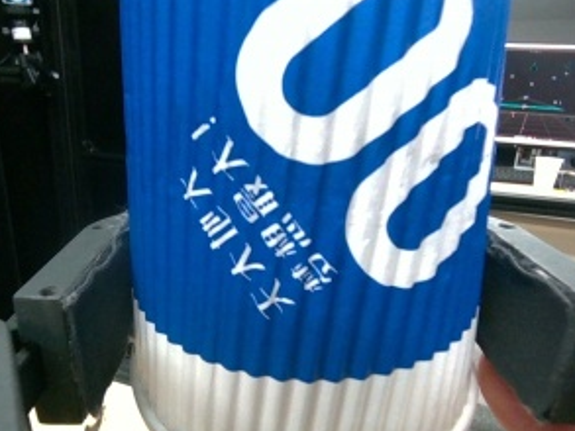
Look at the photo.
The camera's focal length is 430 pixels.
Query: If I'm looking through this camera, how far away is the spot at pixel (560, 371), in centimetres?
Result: 7.1cm
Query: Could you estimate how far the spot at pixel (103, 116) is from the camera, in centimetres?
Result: 125.2cm
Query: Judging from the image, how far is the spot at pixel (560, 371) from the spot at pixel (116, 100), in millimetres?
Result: 1330mm
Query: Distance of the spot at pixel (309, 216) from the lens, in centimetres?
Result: 5.7cm
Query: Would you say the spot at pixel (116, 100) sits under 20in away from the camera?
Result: no
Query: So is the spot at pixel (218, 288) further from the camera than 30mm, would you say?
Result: yes
